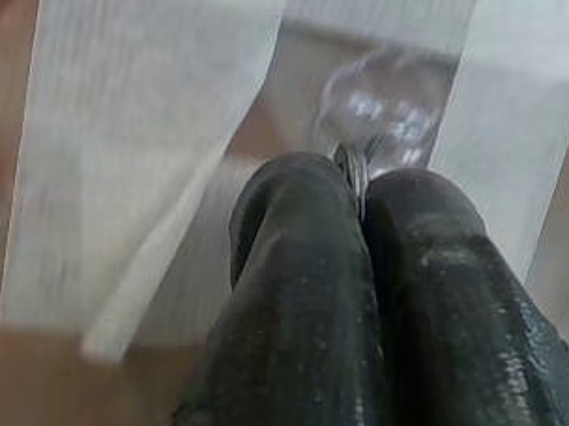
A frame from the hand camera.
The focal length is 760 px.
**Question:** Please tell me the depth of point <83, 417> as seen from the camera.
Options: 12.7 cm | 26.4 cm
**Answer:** 12.7 cm

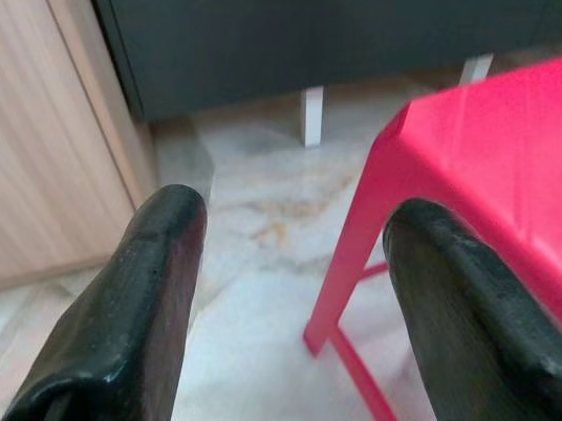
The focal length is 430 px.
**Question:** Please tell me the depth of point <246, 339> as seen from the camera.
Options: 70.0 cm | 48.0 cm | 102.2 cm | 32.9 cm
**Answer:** 70.0 cm

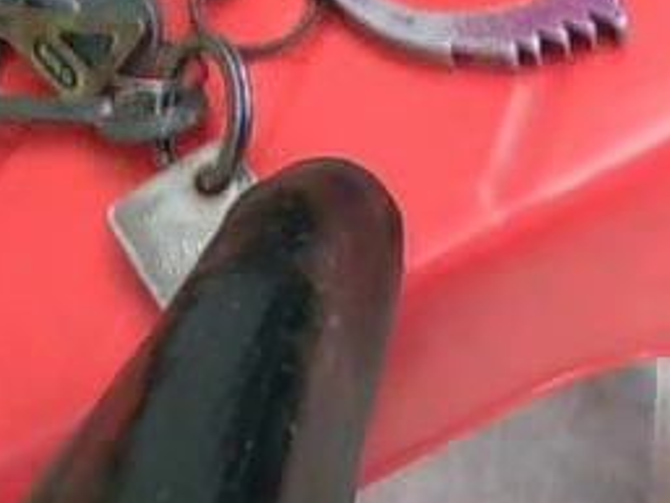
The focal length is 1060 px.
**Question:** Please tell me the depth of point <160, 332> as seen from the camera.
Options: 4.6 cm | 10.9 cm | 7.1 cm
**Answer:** 7.1 cm

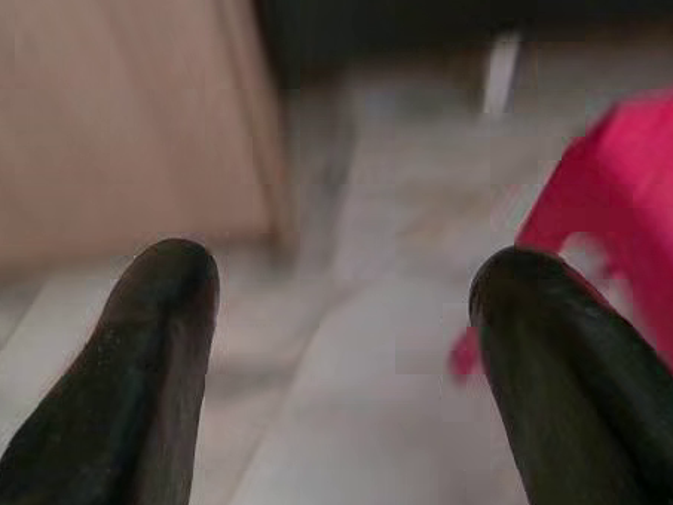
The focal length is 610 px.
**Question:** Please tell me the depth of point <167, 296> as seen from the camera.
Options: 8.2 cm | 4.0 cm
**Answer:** 8.2 cm

